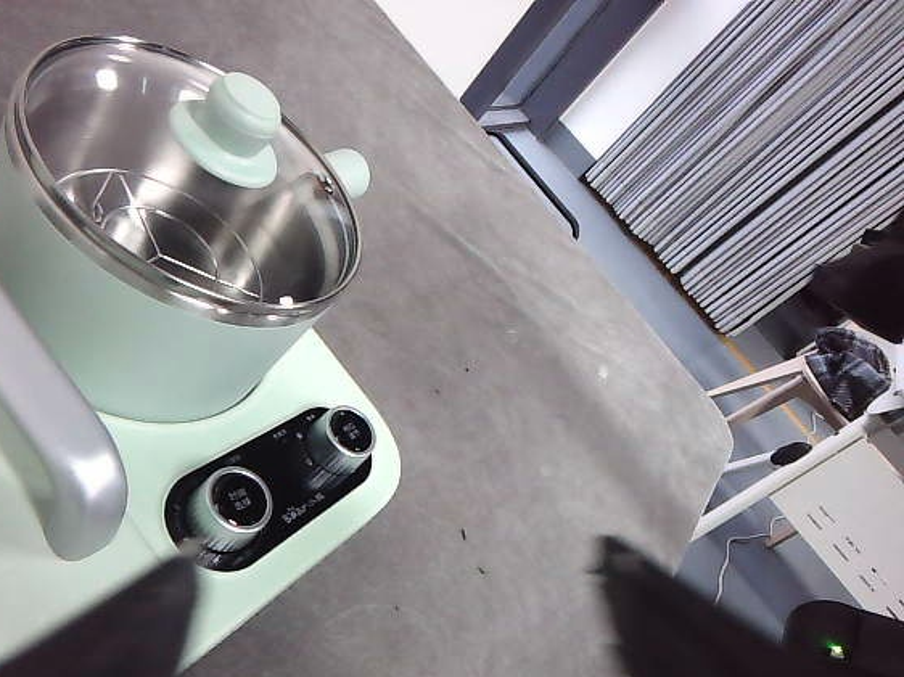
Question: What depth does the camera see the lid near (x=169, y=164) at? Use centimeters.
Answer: 31.4cm

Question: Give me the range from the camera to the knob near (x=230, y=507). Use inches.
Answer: 12.5in

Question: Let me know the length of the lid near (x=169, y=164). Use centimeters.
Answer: 15.5cm

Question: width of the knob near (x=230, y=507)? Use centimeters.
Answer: 3.7cm

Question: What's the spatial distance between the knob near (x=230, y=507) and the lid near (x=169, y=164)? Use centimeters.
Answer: 15.0cm

